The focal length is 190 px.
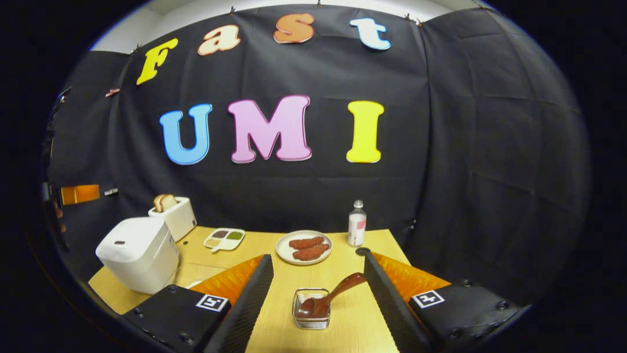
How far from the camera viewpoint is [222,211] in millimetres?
841

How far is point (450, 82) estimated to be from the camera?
1.884 ft

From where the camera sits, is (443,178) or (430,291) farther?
(443,178)

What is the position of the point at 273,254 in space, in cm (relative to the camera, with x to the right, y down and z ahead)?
(-14.4, 31.4, 60.2)

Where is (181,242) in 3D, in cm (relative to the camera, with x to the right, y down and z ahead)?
(-57.9, 32.7, 61.1)

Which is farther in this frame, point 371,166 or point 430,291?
point 371,166

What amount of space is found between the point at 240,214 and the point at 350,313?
0.708m

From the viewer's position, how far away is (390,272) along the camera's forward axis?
0.328 ft

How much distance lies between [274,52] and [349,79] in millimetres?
382

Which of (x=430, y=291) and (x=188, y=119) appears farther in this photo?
(x=188, y=119)

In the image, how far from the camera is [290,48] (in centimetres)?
67.0

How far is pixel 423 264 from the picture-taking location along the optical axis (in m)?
0.765

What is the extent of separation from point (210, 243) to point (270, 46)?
102.8 centimetres

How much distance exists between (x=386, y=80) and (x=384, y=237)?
2.606ft

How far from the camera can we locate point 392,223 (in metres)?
0.894

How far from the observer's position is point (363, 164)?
0.816 m

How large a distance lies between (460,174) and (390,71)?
635 mm

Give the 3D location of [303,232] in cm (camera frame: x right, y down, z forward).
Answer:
(-4.1, 25.3, 71.7)

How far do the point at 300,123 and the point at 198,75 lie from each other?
60.5cm

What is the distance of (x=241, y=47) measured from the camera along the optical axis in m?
0.645

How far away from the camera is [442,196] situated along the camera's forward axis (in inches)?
28.04
